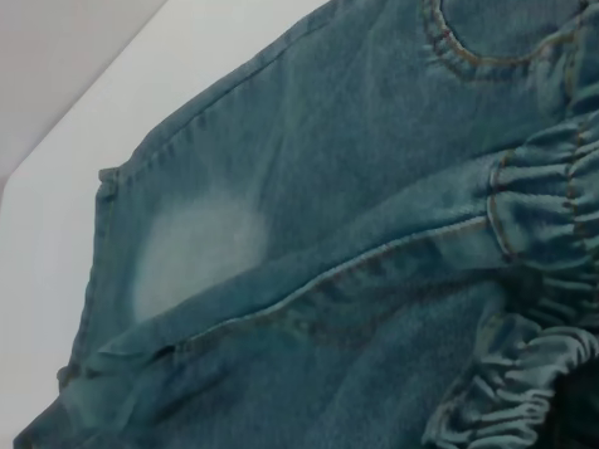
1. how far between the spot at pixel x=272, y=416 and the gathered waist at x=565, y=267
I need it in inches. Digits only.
6.7
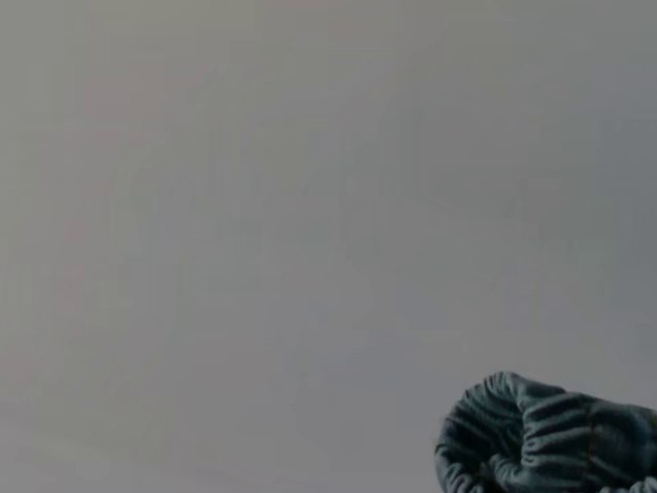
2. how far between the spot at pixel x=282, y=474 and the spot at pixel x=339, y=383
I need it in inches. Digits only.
5.8
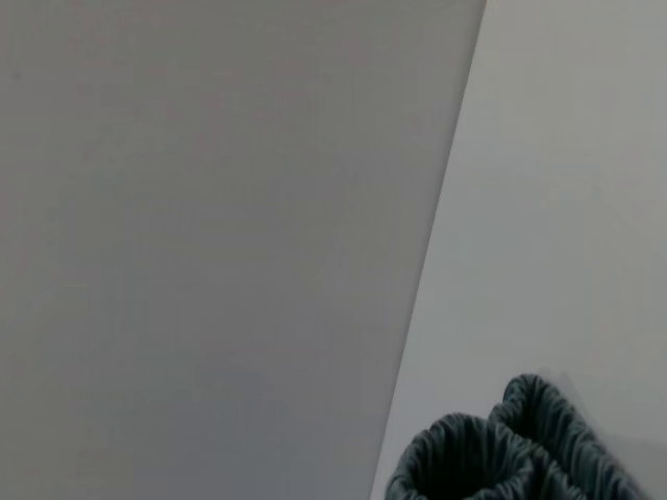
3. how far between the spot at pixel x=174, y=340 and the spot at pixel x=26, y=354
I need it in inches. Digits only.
3.8
